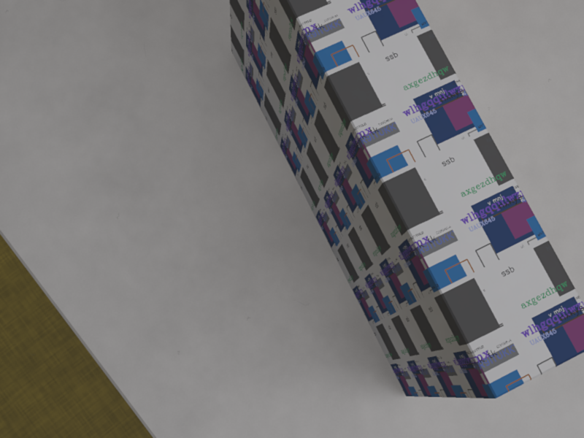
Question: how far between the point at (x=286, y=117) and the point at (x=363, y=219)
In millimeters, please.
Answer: ~111 mm

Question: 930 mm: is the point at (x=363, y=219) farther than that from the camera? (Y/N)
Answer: N

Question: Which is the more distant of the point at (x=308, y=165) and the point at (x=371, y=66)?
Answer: the point at (x=308, y=165)

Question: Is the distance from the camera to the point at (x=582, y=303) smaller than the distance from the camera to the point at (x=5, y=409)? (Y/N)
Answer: Y

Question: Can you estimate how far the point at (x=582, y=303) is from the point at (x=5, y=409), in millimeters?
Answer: ~978 mm

